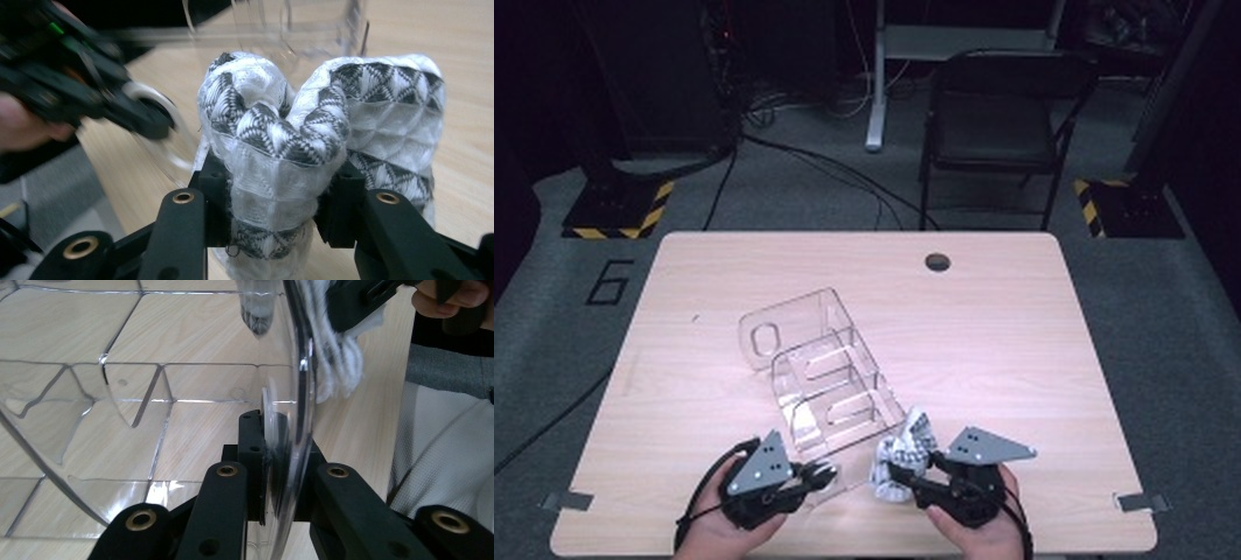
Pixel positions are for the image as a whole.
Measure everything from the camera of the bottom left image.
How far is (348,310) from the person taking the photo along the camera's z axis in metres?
0.123

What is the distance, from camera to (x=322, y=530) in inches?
2.88

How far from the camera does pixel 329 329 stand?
128 mm

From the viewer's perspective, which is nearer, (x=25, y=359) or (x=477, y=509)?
(x=477, y=509)

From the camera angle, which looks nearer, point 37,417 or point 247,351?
point 37,417

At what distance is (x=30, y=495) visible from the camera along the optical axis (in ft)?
0.578

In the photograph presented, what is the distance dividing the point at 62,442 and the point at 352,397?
256mm

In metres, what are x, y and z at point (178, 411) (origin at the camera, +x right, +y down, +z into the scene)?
(-0.061, -0.008, 0.227)

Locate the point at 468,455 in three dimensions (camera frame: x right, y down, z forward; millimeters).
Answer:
(238, 38, 269)

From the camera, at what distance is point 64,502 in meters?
0.173

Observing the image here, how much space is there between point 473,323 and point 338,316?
129mm

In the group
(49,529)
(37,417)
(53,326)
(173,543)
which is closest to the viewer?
(173,543)

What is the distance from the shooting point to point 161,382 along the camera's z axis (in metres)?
0.251

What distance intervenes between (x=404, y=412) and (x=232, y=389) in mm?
223

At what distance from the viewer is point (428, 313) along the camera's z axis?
7.06 inches

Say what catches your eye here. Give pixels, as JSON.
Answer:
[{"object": "thin clear wall", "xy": [300, 366]}]

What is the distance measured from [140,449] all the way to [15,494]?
0.086 metres

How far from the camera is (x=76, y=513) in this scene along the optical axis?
0.168 meters
